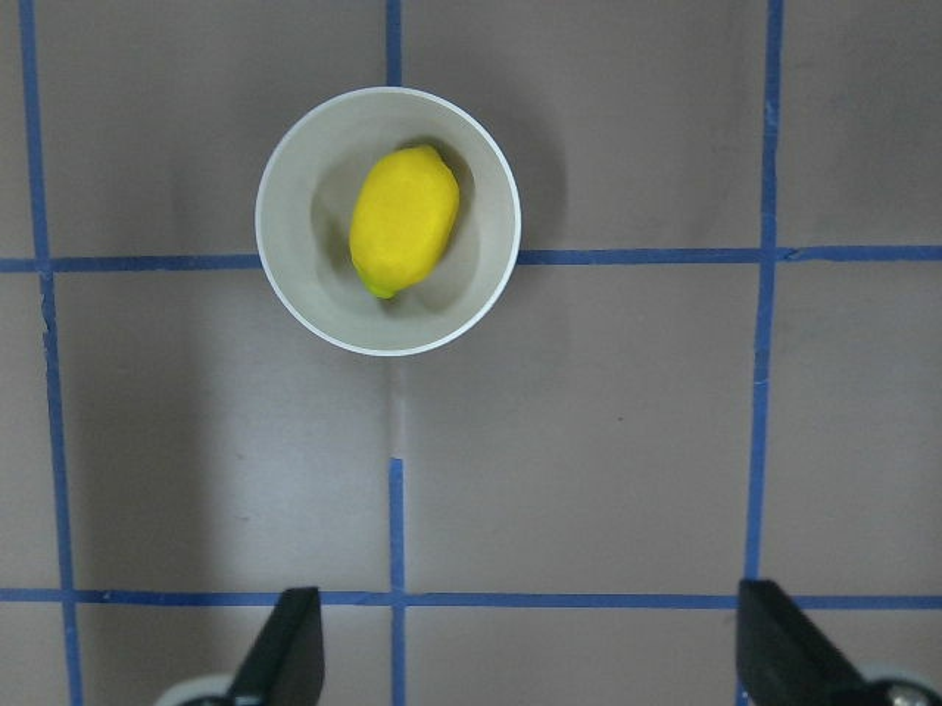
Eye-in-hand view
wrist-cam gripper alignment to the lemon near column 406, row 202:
52 millimetres left; 118 millimetres up
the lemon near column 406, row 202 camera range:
398 millimetres
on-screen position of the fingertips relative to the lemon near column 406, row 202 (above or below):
below
